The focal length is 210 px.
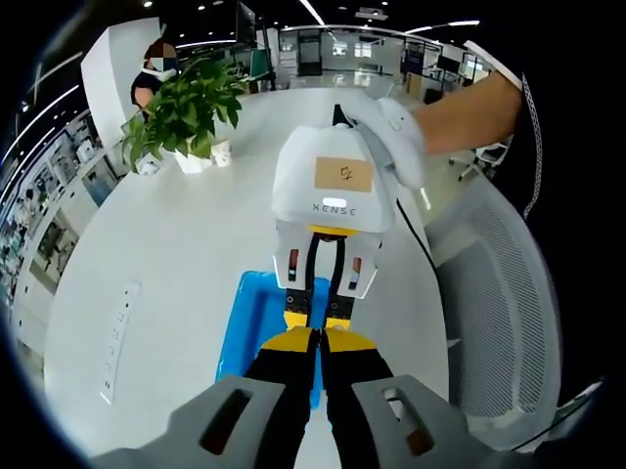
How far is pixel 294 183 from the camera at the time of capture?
0.092 m

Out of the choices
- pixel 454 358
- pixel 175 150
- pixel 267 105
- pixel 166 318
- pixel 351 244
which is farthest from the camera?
pixel 267 105

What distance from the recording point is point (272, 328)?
0.876ft

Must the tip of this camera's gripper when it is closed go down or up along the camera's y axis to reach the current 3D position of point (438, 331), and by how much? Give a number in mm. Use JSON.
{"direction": "down", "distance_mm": 86}

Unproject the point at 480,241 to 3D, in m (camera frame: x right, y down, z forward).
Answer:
(0.283, 0.010, 0.277)

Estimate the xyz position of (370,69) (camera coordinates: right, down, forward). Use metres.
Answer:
(1.333, -4.207, 3.853)

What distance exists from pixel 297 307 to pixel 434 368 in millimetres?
229

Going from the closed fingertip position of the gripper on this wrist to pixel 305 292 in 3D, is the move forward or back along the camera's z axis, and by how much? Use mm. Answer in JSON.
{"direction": "forward", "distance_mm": 51}

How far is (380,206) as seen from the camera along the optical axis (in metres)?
0.090

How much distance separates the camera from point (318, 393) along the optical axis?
17.5 centimetres

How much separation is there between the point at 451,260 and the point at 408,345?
0.626 ft

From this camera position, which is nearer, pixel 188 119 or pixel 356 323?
pixel 356 323

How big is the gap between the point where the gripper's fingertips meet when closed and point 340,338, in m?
0.027

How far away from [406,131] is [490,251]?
1.014 feet

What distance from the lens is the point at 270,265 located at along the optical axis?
1.108 ft

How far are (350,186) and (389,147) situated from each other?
0.090 feet

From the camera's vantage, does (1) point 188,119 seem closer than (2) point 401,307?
No

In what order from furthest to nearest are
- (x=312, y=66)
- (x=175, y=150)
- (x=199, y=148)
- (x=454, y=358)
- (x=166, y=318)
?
(x=312, y=66) → (x=199, y=148) → (x=175, y=150) → (x=166, y=318) → (x=454, y=358)

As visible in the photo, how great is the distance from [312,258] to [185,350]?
267mm

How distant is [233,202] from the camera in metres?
0.444

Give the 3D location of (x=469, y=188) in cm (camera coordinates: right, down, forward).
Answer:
(26.8, -8.5, 28.8)

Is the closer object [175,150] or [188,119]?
[188,119]

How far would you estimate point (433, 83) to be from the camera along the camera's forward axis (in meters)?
3.223

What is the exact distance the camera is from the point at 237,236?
0.379m

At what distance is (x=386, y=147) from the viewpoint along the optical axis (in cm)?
8.8

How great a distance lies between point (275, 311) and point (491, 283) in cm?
34.2

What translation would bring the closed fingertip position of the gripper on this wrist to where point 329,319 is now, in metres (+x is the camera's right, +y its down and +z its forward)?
(0.006, 0.013, 0.051)
